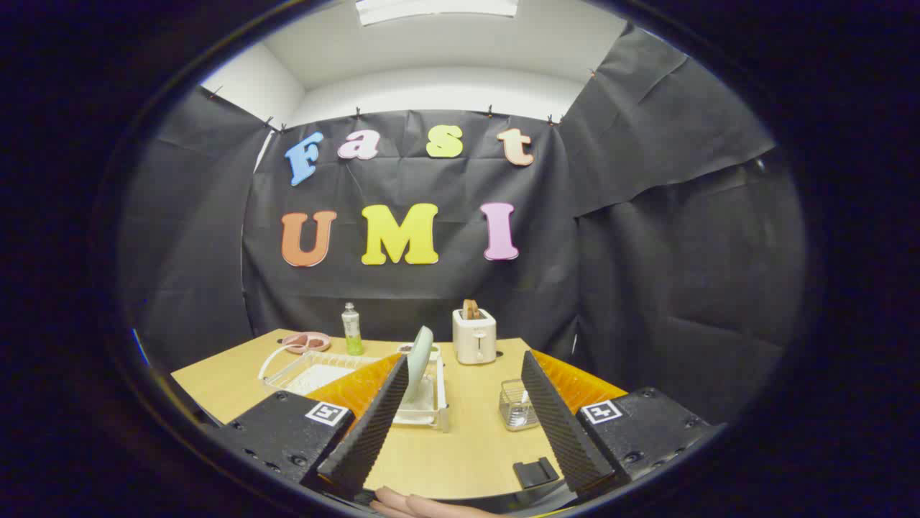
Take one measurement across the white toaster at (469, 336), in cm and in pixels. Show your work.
Physical size ≈ 13.5 cm
Edges: (452, 337), (495, 335)
Size in the image = sqrt((495 - 452)^2 + (337 - 335)^2) = 43 px
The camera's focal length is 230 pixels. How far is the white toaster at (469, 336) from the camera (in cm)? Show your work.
Depth = focal length * physical size / size in the image = 230 * 13.5 / 43 = 72.2 cm
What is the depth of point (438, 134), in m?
1.067
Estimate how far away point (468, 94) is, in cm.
109.4
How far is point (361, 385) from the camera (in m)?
0.089
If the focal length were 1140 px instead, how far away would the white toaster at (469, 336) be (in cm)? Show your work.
Depth = focal length * physical size / size in the image = 1140 * 13.5 / 43 = 357.9 cm
